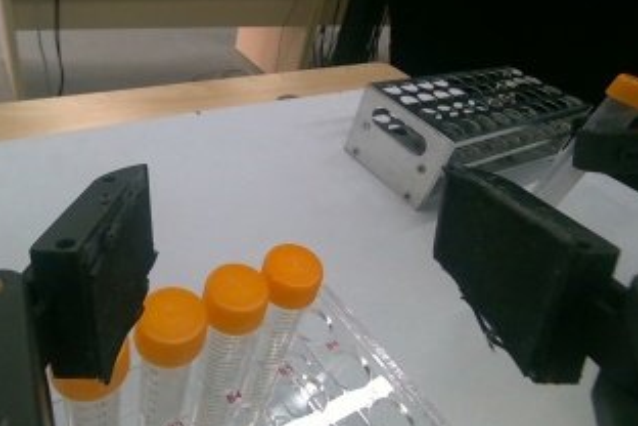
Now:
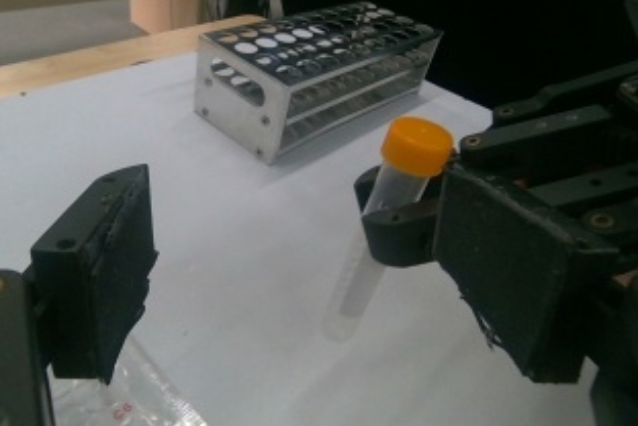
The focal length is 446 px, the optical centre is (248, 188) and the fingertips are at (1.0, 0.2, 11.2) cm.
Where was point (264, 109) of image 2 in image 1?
[423, 159]
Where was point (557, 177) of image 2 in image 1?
out of view
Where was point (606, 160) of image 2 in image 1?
out of view
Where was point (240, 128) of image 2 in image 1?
[391, 171]
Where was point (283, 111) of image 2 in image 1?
[442, 163]
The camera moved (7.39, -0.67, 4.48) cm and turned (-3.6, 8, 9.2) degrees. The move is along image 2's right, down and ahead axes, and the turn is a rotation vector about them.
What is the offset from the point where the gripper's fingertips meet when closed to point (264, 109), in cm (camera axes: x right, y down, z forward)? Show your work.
Same point in image 1: (423, 159)
Lens distortion: small
Without the rotation = (423, 159) rotated by (3.6, -8, -9.2) degrees = (347, 111)
Shift in x = 347 - 264 = 83 px
Pixels from centre = 347 - 248 = 99 px
Depth = (focal length × move right - pixels from centre × move ahead) / shift = (446 × 7.39 - 99 × 4.48) / 83 = (3295.94 - 443.52) / 83 = 2852.42 / 83 = 34.4 cm
Right of the camera = (x - centre x) × depth / focal length = (264 - 248) × 34.4 / 446 = 1.2 cm
Down from the camera = (y - centre y) × depth / focal length = (109 - 188) × 34.4 / 446 = -6.1 cm
Offset = (right, down, depth) - fingertips = (1.2, -6.1, 34.4) - (1.0, 0.2, 11.2) = (0.2, -6.3, 23.2) cm
Between the fingers? no
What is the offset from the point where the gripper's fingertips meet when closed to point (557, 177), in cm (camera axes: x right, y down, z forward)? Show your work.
Same point in image 1: out of view, so can't triangulate
Depth ≈ 16.6 cm
Right of the camera = (x - centre x) × depth / focal length = (557 - 248) × 16.6 / 446 = 11.5 cm
Down from the camera = (y - centre y) × depth / focal length = (177 - 188) × 16.6 / 446 = -0.4 cm
Offset = (right, down, depth) - fingertips = (11.5, -0.4, 16.6) - (1.0, 0.2, 11.2) = (10.5, -0.6, 5.4) cm
Between the fingers? no
